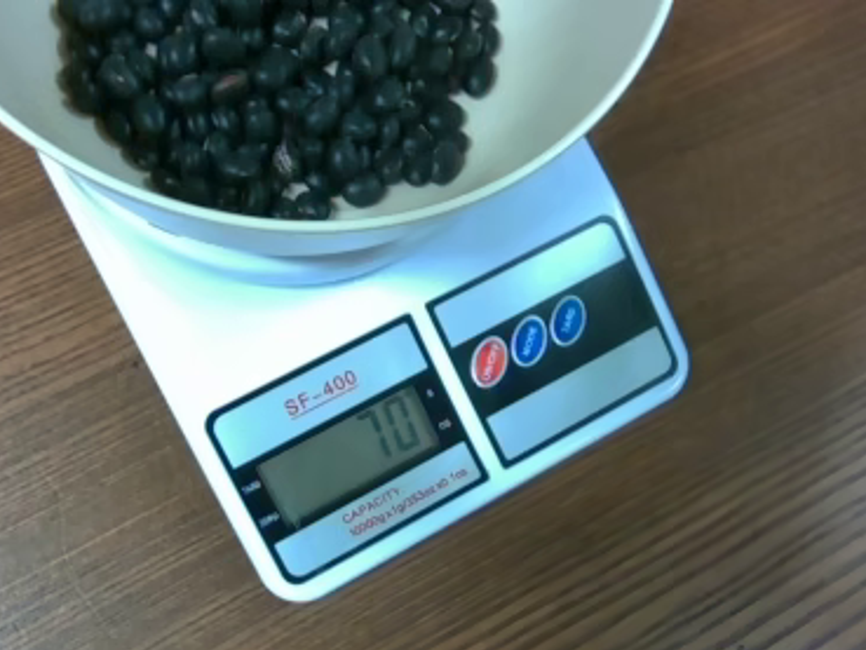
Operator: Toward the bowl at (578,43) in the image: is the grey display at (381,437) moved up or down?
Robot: Up
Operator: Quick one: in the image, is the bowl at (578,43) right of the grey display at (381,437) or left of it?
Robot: Right
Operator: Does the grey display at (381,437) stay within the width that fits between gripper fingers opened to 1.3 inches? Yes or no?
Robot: Yes
